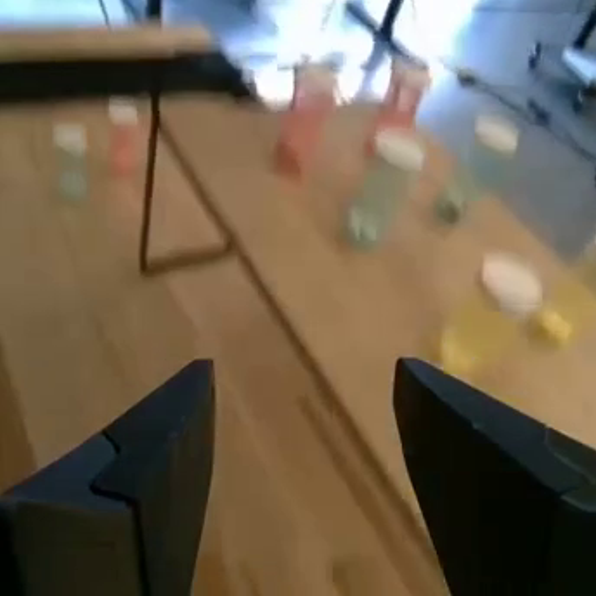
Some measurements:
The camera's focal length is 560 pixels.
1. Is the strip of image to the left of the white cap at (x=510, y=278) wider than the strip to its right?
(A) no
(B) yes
(B) yes
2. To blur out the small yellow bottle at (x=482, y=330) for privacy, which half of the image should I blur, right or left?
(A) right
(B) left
(A) right
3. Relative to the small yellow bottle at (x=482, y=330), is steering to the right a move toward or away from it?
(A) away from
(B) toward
(B) toward
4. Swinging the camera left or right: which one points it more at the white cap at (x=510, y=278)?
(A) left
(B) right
(B) right
